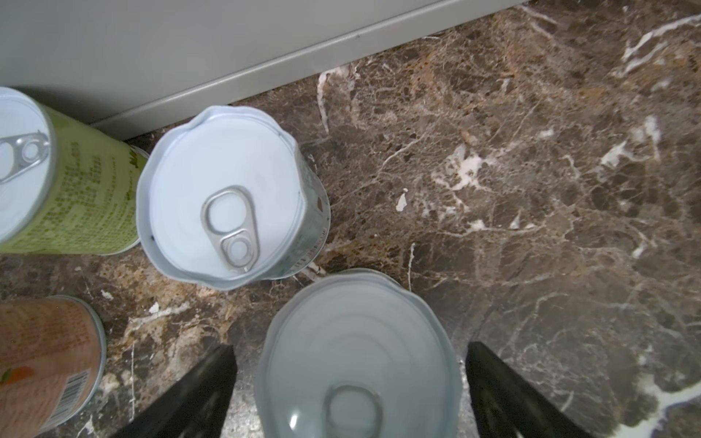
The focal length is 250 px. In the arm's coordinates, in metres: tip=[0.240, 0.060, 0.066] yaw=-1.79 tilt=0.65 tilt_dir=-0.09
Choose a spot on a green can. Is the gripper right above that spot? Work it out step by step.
Green can: at (69, 172)
Spot straight below the gripper: (357, 322)
Offset right in the picture ~ -0.131 m
Offset up in the picture ~ 0.073 m
Picture right, in the arm's axes = (cos(yaw), sin(yaw)) = (cos(-1.79), sin(-1.79)) = (-0.217, -0.976)
Picture up, in the arm's axes = (-sin(yaw), cos(yaw)) = (0.976, -0.217)
Move = offset right * picture right + offset up * picture up = -0.131 * (-0.217, -0.976) + 0.073 * (0.976, -0.217) = (0.100, 0.112) m
Target = tip + move = (0.240, 0.060) + (0.100, 0.112) = (0.340, 0.172) m
Distance to move = sqrt(0.100**2 + 0.112**2) = 0.150 m
Lined up (within 0.02 m)? 0.150 >= 0.02, so no
